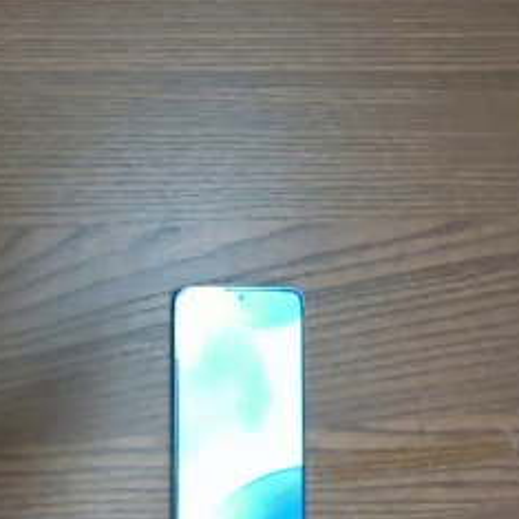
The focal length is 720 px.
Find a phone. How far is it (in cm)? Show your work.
Pixel: (239, 341)
Edge pixels: (175, 429), (303, 429)
Apparent size = 303 - 175 = 128 px
Actual size ≈ 7.4 cm
Depth = focal length · actual size / apparent size = 720 · 7.4 / 128 = 41.6 cm
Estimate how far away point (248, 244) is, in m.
0.421
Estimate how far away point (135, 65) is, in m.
0.419
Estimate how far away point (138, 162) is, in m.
0.414
